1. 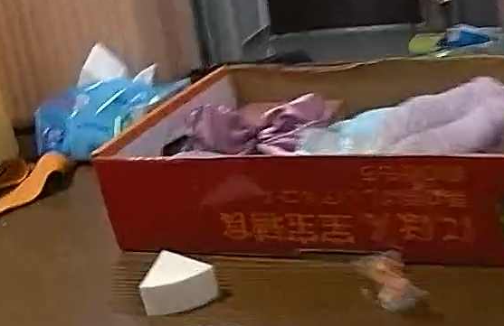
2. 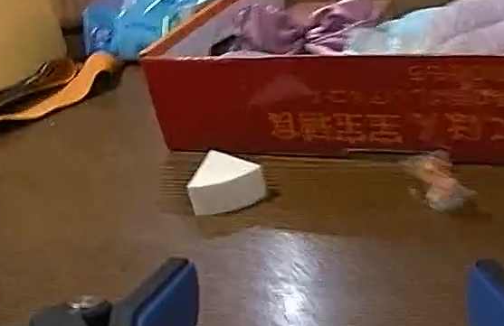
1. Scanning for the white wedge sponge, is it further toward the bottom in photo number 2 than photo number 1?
no
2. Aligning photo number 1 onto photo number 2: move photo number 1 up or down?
up
